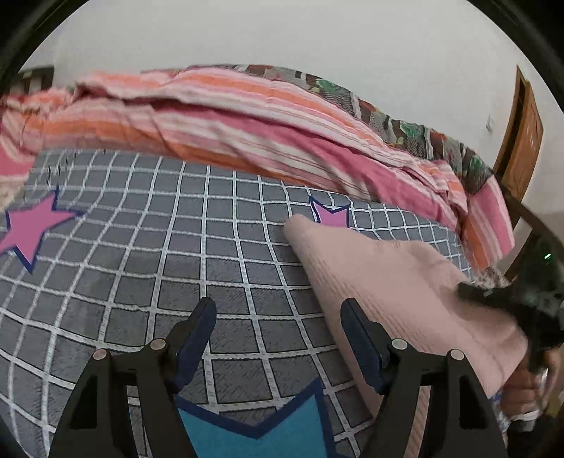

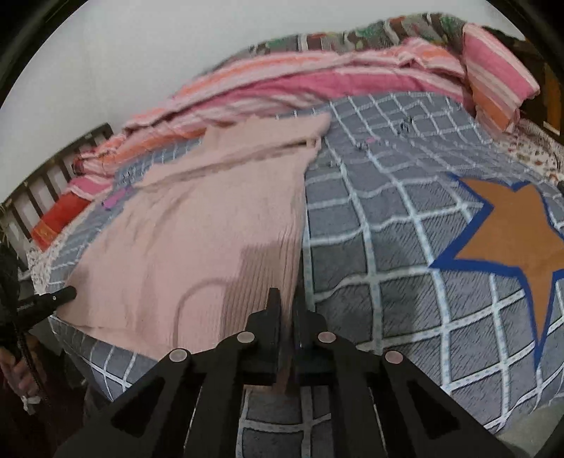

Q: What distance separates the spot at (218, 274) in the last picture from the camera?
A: 14.8 centimeters
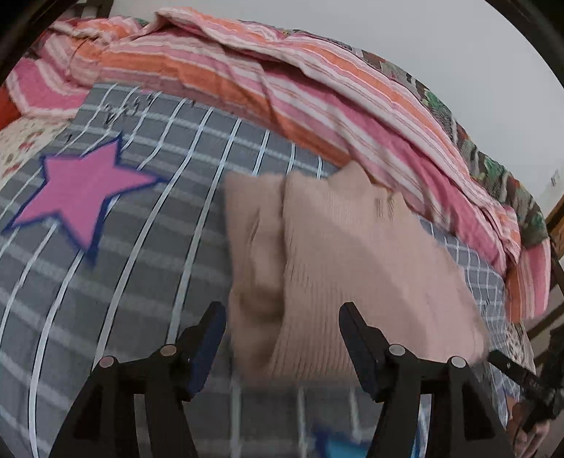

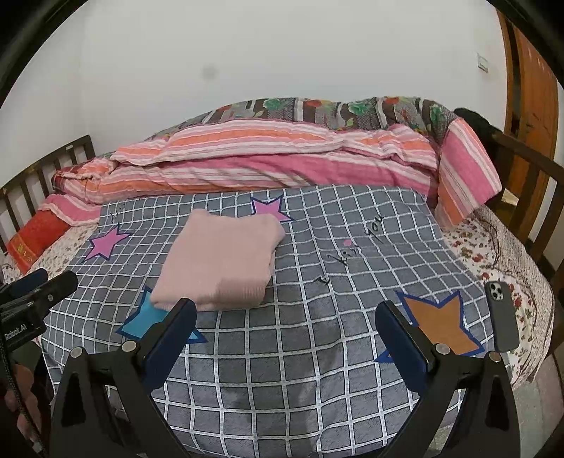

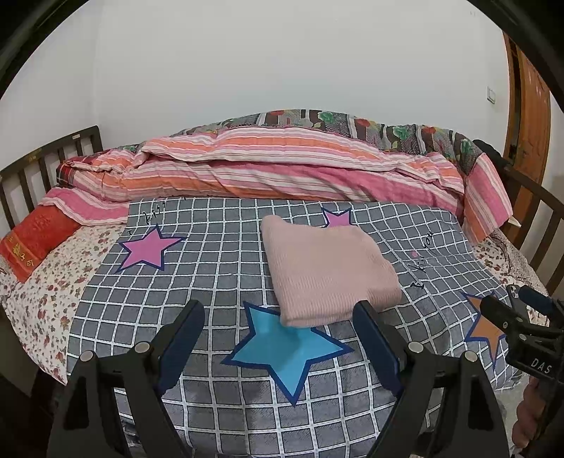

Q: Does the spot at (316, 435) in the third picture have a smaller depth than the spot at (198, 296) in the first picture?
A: yep
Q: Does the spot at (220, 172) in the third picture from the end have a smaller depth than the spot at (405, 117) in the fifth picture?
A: yep
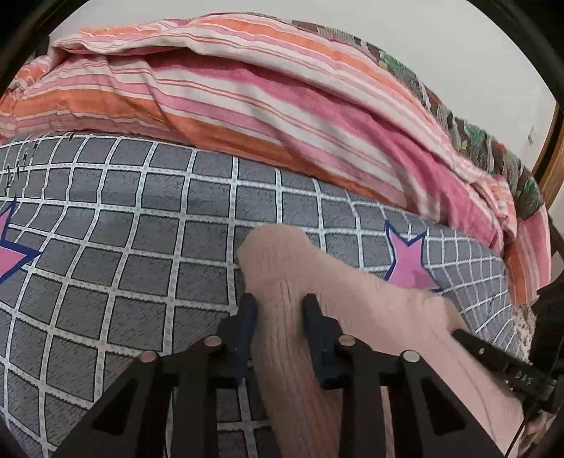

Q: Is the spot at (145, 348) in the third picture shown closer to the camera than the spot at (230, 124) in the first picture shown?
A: yep
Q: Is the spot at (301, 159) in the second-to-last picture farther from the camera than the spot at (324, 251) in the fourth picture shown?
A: yep
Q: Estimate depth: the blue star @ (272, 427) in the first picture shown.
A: 10.1 centimeters
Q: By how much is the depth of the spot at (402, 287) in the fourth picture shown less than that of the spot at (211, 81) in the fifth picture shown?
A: 32.1 centimeters
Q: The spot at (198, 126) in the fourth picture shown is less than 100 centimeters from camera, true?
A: yep
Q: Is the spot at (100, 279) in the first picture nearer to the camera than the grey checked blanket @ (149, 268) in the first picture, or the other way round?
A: the spot at (100, 279) in the first picture
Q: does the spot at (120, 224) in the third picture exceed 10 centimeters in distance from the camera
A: yep
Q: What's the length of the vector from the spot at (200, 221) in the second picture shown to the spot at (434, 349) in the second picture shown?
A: 21.0 centimeters
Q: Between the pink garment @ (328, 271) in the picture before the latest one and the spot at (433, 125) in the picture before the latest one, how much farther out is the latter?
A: 26.9 centimeters
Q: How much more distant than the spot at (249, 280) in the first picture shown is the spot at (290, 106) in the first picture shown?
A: 11.9 centimeters
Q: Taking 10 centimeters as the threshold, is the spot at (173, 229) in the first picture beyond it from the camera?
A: yep
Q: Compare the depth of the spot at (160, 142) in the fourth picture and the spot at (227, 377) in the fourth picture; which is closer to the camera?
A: the spot at (227, 377) in the fourth picture
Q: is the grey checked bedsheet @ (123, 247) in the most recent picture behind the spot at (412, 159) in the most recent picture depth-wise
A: nope
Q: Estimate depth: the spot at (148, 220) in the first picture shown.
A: 24.0 centimeters
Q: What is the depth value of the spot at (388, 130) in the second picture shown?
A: 31.0 centimeters
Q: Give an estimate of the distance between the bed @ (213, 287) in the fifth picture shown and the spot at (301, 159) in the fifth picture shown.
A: 39.2 centimeters
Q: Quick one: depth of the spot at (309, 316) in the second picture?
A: 9.5 centimeters
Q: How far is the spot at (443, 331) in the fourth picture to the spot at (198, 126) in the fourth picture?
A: 79.6 centimeters
